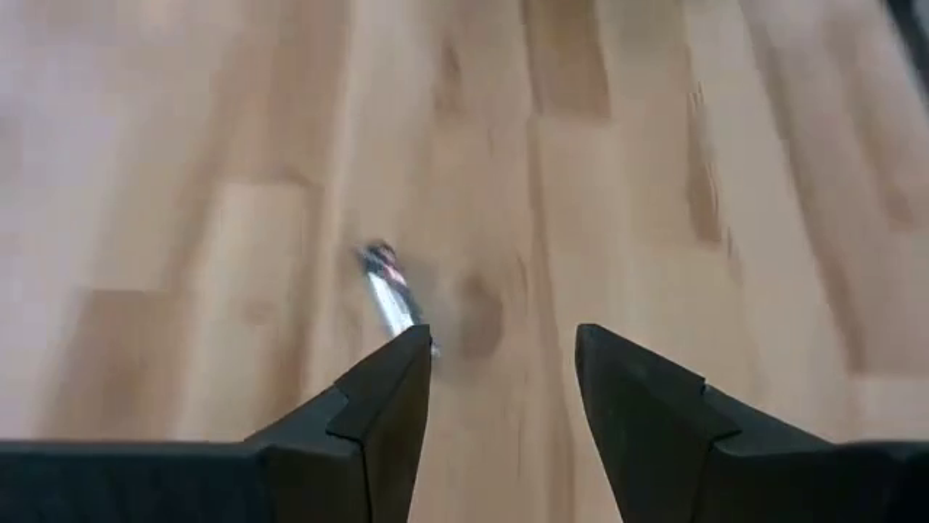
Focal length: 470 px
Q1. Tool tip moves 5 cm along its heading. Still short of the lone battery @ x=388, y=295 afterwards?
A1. yep

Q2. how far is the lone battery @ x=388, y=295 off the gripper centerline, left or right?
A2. left 4.1 cm

